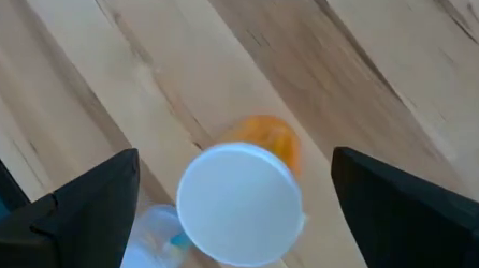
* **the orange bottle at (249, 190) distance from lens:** 12 cm
